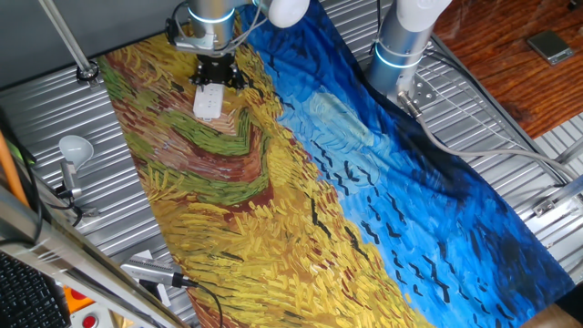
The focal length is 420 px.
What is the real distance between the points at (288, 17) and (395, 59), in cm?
33.5
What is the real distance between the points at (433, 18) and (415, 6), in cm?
6.4
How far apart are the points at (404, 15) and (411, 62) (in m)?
0.16
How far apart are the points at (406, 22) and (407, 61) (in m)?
0.13
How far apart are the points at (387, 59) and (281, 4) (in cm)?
36.1
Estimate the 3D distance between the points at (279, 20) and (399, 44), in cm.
32.4
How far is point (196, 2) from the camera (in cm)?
87.2
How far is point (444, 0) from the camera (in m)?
0.89
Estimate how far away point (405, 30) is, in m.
0.98
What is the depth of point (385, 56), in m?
1.07
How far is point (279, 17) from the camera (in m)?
0.86
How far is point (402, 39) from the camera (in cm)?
100.3
